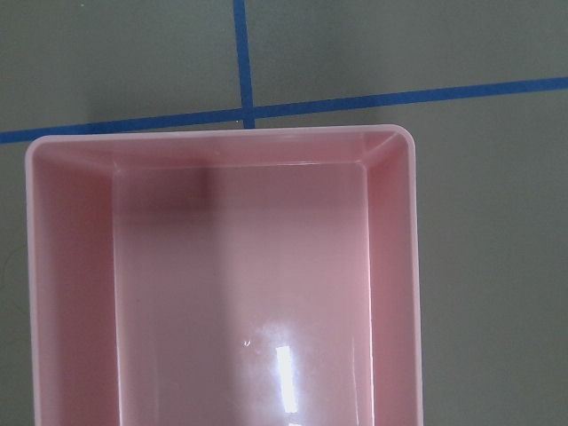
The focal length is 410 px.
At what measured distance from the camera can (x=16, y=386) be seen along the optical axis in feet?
1.207

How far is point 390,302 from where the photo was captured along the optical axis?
0.308 metres

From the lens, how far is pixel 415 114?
0.360 meters

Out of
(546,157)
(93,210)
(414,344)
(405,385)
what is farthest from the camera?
(546,157)

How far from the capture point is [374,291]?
0.348 m

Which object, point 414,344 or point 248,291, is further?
point 248,291

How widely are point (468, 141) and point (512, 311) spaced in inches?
6.08

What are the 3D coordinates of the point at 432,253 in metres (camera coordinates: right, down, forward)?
(0.129, 0.037, 0.360)

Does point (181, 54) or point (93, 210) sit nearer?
point (93, 210)

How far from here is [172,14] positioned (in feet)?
1.190

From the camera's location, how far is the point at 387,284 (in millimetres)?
312

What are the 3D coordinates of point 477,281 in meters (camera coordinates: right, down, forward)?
(0.169, 0.062, 0.360)

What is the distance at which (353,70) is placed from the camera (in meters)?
0.360

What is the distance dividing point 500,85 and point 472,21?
0.061m

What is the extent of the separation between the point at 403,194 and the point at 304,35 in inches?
7.10

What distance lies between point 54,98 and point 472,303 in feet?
1.354

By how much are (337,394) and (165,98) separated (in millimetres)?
302

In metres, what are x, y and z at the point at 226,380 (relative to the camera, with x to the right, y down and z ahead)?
(-0.051, 0.148, 0.361)

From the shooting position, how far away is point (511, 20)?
14.08 inches

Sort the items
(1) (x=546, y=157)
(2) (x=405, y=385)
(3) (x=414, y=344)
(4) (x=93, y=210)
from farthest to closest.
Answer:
1. (1) (x=546, y=157)
2. (4) (x=93, y=210)
3. (2) (x=405, y=385)
4. (3) (x=414, y=344)

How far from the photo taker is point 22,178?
1.204ft

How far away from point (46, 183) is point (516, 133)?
0.375 meters

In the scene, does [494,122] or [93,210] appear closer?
[93,210]
